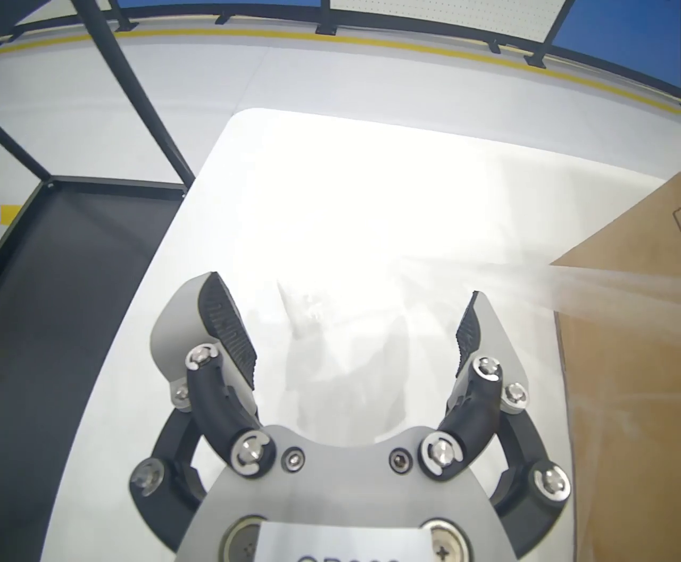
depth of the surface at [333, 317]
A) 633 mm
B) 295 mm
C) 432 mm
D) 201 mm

D)

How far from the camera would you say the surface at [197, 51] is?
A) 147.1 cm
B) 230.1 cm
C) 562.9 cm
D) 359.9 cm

A)

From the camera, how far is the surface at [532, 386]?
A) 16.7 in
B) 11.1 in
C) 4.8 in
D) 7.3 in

D)

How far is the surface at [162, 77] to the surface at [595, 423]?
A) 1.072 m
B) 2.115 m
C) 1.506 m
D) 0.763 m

B)

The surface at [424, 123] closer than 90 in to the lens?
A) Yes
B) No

A)

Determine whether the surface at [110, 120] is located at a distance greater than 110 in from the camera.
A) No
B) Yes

A)

